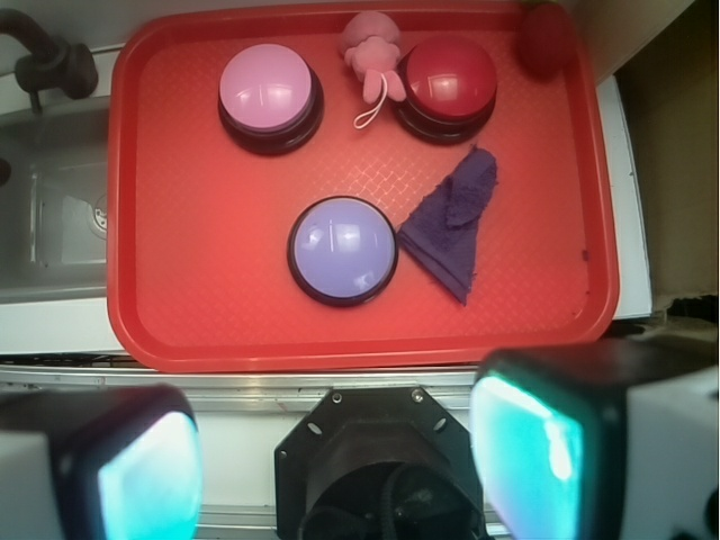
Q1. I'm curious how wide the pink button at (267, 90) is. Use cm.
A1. roughly 7.2 centimeters

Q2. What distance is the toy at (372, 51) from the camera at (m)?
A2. Roughly 0.276 meters.

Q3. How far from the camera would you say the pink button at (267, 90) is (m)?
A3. The pink button at (267, 90) sits about 0.275 meters away.

